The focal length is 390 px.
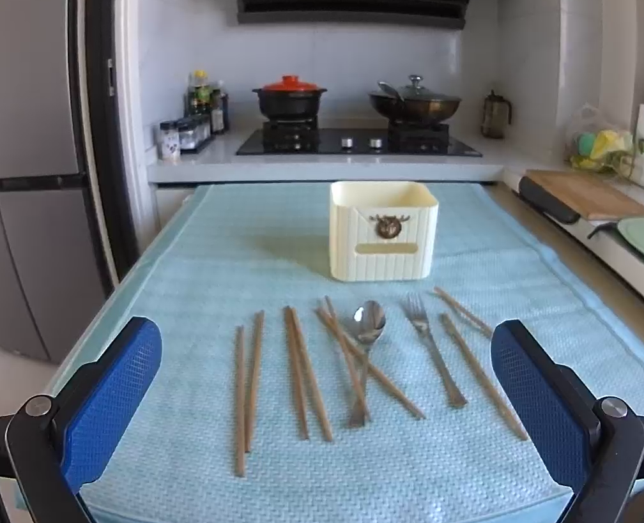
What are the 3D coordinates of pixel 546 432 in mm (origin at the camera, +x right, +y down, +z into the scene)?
(53, 43, 78)

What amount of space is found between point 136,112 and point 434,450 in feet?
3.290

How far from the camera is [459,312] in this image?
1.759 ft

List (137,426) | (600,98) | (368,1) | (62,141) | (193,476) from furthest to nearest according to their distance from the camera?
(368,1), (600,98), (62,141), (137,426), (193,476)

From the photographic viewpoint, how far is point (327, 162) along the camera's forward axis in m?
1.034

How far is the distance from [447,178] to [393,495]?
90.6cm

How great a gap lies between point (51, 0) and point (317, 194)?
0.947 meters

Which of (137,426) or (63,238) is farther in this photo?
(63,238)

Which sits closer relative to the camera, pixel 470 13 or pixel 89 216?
pixel 89 216

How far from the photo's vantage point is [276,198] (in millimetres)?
941

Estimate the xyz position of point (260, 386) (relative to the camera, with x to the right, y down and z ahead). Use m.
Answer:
(-0.067, 0.140, 0.419)

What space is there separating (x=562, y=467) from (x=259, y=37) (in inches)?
63.12

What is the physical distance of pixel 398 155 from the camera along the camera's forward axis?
43.11 inches

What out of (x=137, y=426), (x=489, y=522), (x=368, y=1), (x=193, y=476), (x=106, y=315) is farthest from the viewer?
(x=368, y=1)

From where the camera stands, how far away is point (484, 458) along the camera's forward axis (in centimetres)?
32.0

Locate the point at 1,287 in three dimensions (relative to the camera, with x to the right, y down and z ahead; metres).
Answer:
(-1.238, 0.151, 1.161)

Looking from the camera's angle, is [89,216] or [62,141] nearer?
[62,141]

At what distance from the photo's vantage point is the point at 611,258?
22.83 inches

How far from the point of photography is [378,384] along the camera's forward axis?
42.2 cm

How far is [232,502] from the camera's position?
288mm

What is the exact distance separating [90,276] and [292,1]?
3.889 ft

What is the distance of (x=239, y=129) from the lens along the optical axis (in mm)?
1458

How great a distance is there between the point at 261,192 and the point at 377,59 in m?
0.836
